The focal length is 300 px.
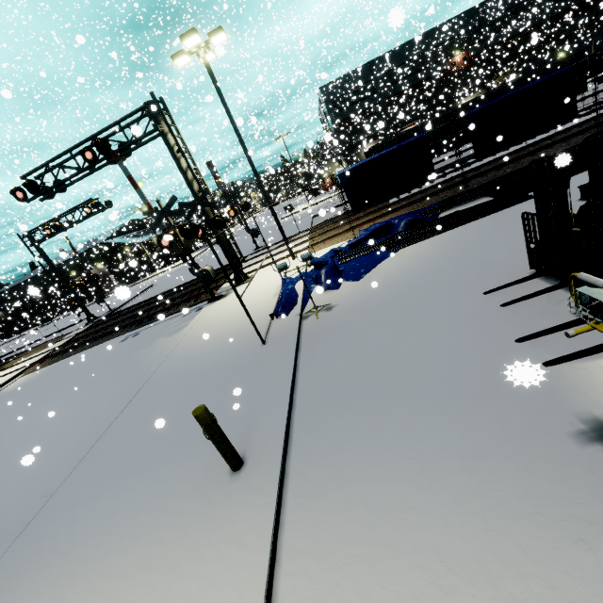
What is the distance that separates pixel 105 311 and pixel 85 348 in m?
13.4

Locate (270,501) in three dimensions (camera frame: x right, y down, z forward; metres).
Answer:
(-0.38, 2.51, 3.78)

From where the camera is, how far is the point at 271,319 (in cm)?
934

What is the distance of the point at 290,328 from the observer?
8219 mm

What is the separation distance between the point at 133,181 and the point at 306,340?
11.1 meters

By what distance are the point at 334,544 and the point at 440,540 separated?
1066mm

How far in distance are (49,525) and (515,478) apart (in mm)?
7077

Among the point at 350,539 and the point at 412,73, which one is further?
the point at 412,73

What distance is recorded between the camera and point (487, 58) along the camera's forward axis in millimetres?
42469

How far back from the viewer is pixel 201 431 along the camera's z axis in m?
5.70

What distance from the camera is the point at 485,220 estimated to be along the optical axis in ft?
32.1

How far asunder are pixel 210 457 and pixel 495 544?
3970mm

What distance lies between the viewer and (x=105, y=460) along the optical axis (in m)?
6.22

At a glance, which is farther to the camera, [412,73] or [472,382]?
[412,73]

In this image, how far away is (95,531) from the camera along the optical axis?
15.0ft

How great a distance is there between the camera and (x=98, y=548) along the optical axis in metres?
4.26

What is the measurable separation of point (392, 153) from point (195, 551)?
1433 cm

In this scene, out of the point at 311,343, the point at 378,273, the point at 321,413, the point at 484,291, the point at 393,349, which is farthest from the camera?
the point at 378,273

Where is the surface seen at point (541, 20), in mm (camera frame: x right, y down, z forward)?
(34298, -40228, 43125)

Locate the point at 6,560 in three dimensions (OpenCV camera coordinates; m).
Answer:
(-4.71, 4.13, 4.81)

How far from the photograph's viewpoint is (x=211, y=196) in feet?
48.5

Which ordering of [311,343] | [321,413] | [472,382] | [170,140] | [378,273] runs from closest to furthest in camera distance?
[472,382], [321,413], [311,343], [378,273], [170,140]

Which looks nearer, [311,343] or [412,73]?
[311,343]
